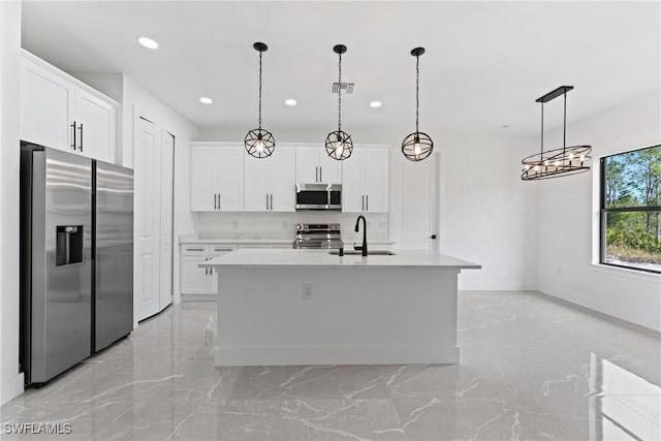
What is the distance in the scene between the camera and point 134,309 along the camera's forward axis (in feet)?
12.0

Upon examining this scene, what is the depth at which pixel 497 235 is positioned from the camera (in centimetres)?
578

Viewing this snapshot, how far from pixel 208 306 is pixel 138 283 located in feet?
3.77

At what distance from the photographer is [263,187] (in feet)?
17.2

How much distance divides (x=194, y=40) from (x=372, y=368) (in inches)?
119

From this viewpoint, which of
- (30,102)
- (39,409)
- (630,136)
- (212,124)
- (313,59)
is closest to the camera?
(39,409)

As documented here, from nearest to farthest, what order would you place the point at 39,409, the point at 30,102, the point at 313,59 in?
the point at 39,409 < the point at 30,102 < the point at 313,59

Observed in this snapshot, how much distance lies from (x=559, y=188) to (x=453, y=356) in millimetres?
3864

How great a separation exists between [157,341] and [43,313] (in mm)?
1166

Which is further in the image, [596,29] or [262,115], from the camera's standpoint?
[262,115]

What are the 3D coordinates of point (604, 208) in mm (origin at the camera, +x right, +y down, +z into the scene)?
(3684, -167, 4582)

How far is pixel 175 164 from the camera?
4668 millimetres

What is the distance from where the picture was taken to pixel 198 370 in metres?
2.68

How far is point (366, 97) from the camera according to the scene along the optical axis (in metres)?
4.08

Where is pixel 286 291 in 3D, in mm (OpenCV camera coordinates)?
(-364, 591, 2830)

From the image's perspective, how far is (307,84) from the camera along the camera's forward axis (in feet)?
12.0

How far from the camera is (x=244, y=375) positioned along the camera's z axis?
2.60 m

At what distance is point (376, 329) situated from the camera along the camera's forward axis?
285cm

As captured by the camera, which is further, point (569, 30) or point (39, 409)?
point (569, 30)

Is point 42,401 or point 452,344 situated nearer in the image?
point 42,401

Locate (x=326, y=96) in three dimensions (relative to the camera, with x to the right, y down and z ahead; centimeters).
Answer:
(-4, -146, 402)

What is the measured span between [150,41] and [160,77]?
0.75 metres

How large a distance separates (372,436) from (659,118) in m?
4.46
